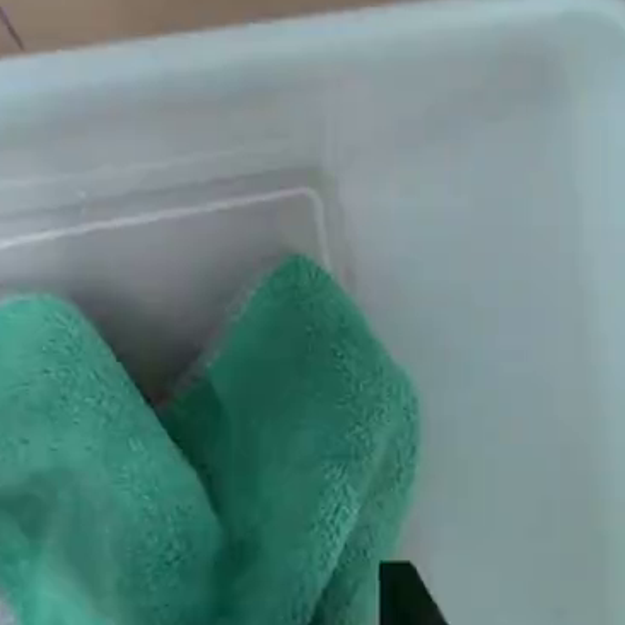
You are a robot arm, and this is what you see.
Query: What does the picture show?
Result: A fuzzy green cloth lies in a whitish, translucent plastic bin, with a small part of something black at the bottom edge.
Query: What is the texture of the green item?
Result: It looks soft and fuzzy, like terry or microfiber.
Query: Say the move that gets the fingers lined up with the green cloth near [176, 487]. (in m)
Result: left: 0.003, up: 0.021
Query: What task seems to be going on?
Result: A gripper seems to be picking up a cloth from a plastic bin or placing it there.
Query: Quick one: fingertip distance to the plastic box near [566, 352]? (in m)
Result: 0.144
